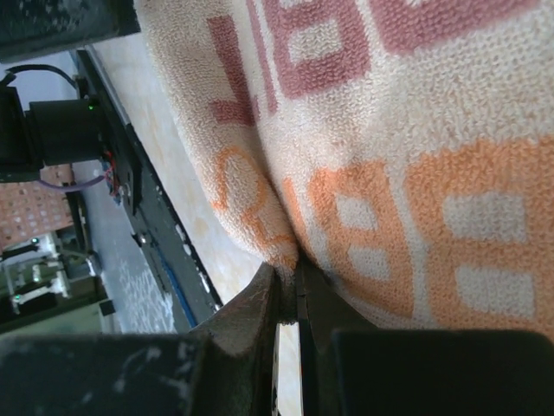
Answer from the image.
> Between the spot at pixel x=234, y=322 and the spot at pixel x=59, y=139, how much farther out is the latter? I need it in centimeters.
29.2 cm more distance.
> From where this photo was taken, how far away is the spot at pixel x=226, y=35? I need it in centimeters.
That's 13.8 cm.
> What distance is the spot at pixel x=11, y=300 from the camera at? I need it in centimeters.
280.5 cm from the camera.
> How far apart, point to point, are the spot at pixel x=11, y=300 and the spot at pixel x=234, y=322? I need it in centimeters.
About 337.9 cm apart.
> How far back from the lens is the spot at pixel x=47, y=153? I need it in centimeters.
Maybe 37.2 cm.
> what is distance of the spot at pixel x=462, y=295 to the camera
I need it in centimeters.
Depth: 8.3 cm.
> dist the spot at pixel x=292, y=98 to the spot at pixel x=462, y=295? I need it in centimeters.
7.2 cm
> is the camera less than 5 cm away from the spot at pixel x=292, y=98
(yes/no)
no
